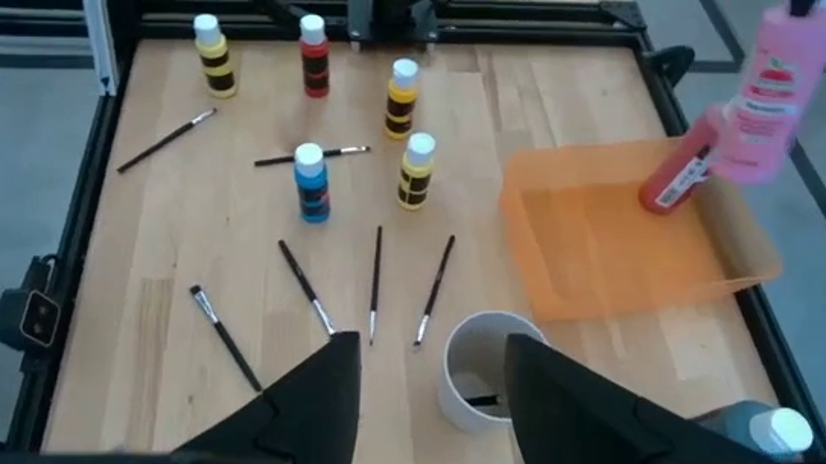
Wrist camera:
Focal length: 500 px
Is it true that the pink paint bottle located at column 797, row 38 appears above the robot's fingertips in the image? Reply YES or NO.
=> YES
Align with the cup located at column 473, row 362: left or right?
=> Right
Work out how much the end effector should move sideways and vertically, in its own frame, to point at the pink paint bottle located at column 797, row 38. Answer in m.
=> Right 0.279m, then up 0.088m
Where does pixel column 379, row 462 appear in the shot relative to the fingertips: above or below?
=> Below
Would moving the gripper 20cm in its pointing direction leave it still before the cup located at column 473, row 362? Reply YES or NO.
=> YES
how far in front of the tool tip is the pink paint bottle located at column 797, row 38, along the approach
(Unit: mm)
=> 292mm
